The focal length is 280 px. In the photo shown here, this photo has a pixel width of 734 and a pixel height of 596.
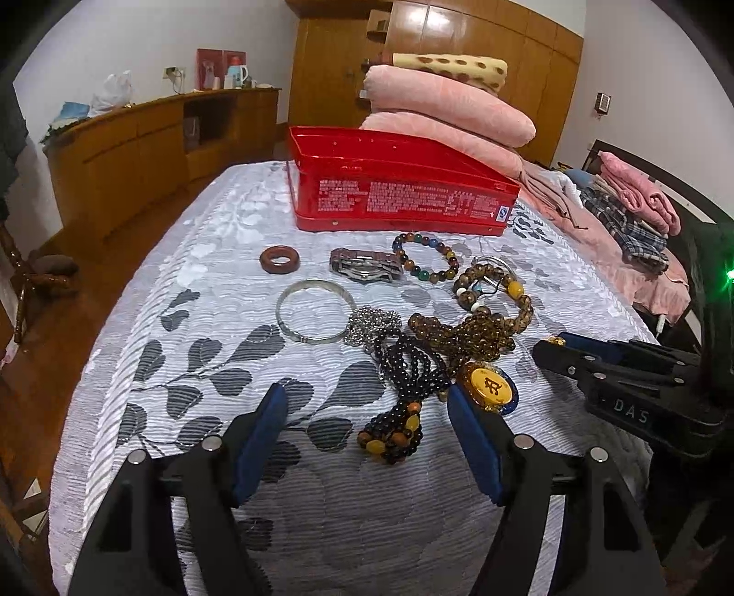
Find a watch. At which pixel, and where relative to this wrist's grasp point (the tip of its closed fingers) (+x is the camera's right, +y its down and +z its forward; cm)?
(364,266), offset (-0.2, -6.6, 6.5)

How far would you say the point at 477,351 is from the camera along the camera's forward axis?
154 mm

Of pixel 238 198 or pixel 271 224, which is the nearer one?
pixel 271 224

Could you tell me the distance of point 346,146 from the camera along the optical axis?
0.384 meters

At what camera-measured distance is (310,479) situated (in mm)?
98

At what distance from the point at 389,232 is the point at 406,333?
12.9 cm

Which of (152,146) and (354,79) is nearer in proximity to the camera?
(152,146)

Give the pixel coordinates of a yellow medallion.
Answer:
[489, 387]

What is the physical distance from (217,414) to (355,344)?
8.2 centimetres

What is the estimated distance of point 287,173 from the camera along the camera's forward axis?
0.350 m

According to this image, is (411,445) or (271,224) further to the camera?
(271,224)

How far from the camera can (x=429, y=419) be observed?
0.419 feet

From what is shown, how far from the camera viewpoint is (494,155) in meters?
0.842

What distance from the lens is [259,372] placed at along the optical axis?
132 millimetres

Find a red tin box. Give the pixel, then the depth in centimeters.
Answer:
[404, 193], 23.5 centimeters

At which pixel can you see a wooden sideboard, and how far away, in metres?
(152,155), 1.008 metres

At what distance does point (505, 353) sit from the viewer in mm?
167

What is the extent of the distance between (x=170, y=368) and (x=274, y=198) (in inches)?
8.89

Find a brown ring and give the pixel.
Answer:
[279, 259]

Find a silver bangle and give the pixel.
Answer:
[317, 316]

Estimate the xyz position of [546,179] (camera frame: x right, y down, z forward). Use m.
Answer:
(0.732, -0.541, 0.889)

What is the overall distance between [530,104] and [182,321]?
3733 mm

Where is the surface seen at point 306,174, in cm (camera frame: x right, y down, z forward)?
(-4.8, -11.0, 20.3)
